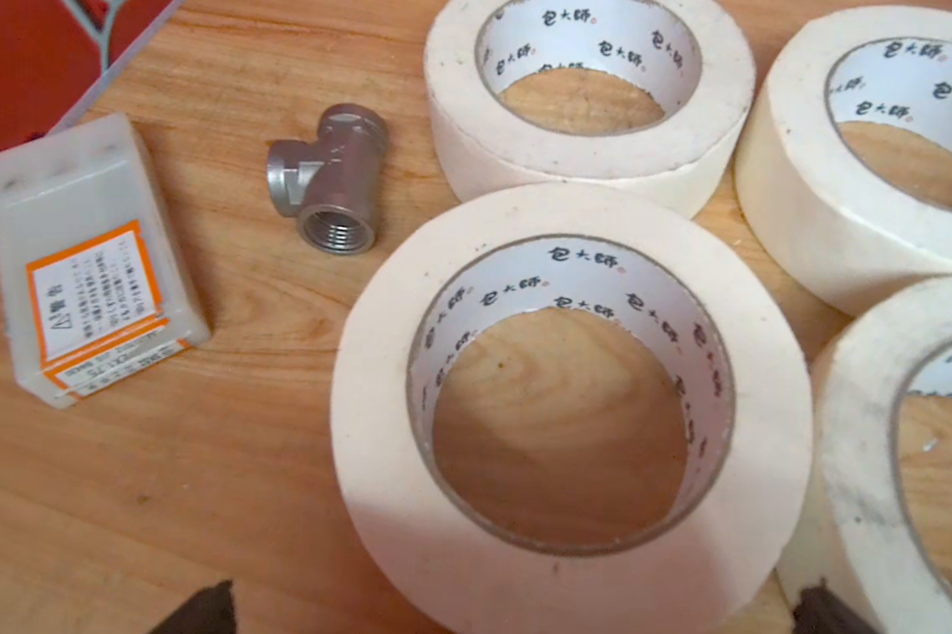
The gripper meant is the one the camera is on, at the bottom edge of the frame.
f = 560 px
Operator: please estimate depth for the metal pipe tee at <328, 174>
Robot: The depth is 7.5 inches.
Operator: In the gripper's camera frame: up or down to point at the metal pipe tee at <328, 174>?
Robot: Head up to aim at the metal pipe tee at <328, 174>.
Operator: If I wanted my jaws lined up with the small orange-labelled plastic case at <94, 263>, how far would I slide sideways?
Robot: Probably 5.1 inches to the left.
